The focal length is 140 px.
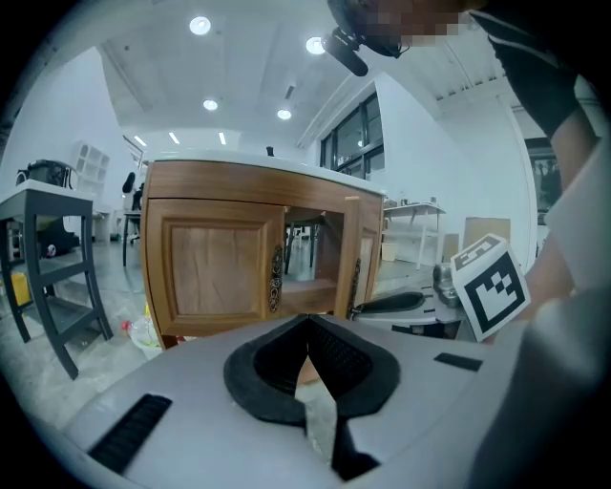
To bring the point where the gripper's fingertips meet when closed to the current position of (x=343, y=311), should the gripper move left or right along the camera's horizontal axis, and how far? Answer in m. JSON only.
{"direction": "right", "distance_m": 0.042}

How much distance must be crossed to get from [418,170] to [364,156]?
71.89 inches

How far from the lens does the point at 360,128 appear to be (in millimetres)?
3590

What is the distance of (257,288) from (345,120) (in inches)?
236.01

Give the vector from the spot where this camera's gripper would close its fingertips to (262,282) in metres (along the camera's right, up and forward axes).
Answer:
(-0.098, -0.028, 0.172)

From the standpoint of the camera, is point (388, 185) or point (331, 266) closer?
point (331, 266)

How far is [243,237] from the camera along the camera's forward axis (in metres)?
0.266

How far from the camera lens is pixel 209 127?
14.228 ft

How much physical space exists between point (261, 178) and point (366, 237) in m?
0.299

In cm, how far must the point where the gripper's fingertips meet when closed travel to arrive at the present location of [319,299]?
35.6

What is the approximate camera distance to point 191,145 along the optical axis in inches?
168.71

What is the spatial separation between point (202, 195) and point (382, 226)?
451 mm

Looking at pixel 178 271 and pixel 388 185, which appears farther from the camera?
pixel 388 185

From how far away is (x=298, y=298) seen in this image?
1.413 feet

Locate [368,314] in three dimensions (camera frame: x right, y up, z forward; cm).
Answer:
(7.8, -9.1, 16.3)

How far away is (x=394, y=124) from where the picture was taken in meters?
2.193

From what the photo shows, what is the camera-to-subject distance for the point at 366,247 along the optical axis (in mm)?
380

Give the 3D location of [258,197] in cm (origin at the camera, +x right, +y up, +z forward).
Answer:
(-9.2, 8.8, 26.4)

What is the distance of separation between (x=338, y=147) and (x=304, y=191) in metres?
5.609

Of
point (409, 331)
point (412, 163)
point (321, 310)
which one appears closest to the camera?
point (409, 331)

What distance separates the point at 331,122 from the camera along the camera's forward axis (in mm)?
4260

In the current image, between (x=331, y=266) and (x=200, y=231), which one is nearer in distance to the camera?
(x=200, y=231)

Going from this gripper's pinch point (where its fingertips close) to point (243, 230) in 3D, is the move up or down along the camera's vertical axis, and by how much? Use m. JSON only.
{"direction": "up", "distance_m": 0.076}

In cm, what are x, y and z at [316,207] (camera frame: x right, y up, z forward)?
(2.3, 7.7, 31.3)

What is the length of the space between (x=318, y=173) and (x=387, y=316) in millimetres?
297

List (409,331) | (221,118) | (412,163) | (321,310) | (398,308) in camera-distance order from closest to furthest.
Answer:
1. (409,331)
2. (398,308)
3. (321,310)
4. (412,163)
5. (221,118)

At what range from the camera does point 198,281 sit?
0.238 m
